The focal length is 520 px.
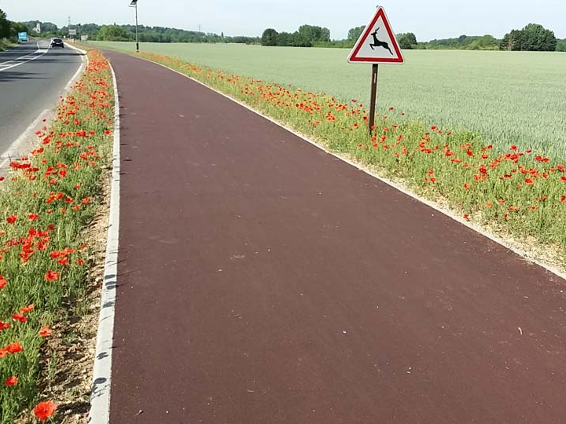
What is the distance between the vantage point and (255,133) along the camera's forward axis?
11.9m

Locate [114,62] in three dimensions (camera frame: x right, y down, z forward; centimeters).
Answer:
(-1287, -1145, 4029)

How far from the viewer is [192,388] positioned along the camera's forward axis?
3035mm

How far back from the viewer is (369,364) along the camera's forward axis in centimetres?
327

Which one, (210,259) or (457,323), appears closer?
(457,323)

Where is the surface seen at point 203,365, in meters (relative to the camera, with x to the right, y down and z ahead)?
(-0.49, 0.96, 3.26)

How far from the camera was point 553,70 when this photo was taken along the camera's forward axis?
44842 millimetres

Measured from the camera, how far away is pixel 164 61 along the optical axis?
41148 mm

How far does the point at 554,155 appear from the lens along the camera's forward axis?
8813 millimetres

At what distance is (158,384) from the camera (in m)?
3.07

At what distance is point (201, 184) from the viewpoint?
293 inches

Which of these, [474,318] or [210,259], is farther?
[210,259]

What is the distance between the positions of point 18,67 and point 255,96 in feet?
72.4

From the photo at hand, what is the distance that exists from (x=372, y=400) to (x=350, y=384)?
0.19 meters

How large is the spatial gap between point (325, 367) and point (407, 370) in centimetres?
51

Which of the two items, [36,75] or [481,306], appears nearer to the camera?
[481,306]

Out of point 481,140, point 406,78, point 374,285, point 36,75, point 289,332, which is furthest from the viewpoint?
point 406,78

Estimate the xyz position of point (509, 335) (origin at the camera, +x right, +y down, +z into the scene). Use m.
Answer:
(1.60, 0.87, 3.61)

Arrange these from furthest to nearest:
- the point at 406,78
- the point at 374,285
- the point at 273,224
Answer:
the point at 406,78, the point at 273,224, the point at 374,285

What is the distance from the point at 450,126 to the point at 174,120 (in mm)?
6859

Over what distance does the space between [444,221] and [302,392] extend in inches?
146

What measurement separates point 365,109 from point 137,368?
13764mm

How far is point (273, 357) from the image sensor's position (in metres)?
3.34
